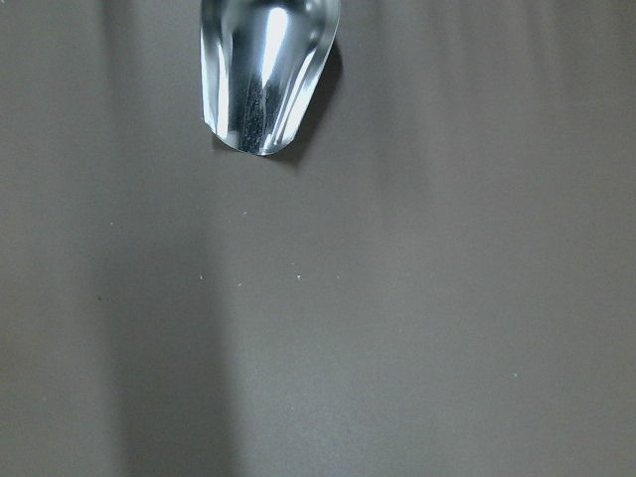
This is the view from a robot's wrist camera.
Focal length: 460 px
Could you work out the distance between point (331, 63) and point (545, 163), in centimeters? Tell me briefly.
A straight line from point (331, 63) to point (545, 163) would be 18.6 cm long.
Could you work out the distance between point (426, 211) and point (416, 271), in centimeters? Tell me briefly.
A straight line from point (426, 211) to point (416, 271) would be 4.8 cm long.
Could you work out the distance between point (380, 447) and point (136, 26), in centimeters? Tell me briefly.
A straight line from point (380, 447) to point (136, 26) would be 37.6 cm long.
